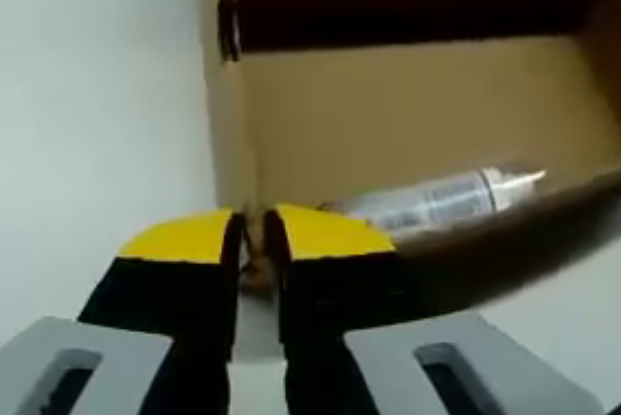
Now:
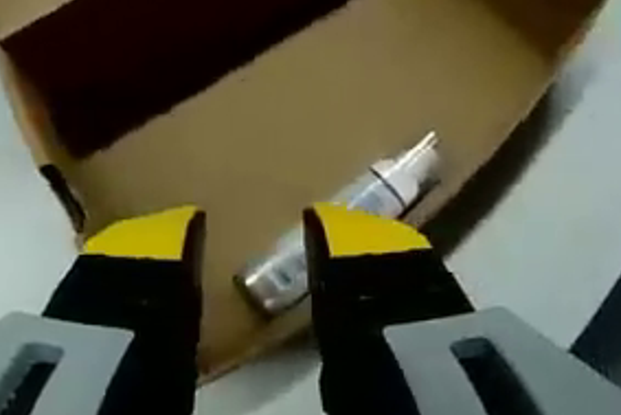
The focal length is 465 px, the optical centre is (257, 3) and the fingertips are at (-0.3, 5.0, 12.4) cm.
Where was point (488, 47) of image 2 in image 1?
[597, 131]
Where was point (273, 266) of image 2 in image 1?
[380, 214]
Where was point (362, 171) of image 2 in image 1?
[472, 170]
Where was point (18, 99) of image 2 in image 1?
out of view
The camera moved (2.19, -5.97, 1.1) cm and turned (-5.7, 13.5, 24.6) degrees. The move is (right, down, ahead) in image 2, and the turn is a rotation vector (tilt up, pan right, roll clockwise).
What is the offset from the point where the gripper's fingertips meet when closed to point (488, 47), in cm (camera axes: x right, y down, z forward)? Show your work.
Match in image 1: (597, 131)
Lens distortion: too large to triangulate
Depth ≈ 28.3 cm
Right of the camera ≈ 15.5 cm
Down from the camera ≈ 3.0 cm
From the fingertips = (right, down, depth) - fingertips = (15.5, 3.0, 28.3) - (-0.3, 5.0, 12.4) = (15.8, -2.0, 15.9) cm
Is that point where the fingertips would close? no
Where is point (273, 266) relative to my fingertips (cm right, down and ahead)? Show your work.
Match in image 1: (380, 214)
Lens distortion: too large to triangulate
Depth ≈ 17.6 cm
Right of the camera ≈ 0.7 cm
Down from the camera ≈ 11.3 cm
From the fingertips = (right, down, depth) - fingertips = (0.7, 11.3, 17.6) - (-0.3, 5.0, 12.4) = (1.0, 6.3, 5.2) cm
Is that point where the fingertips would close? no
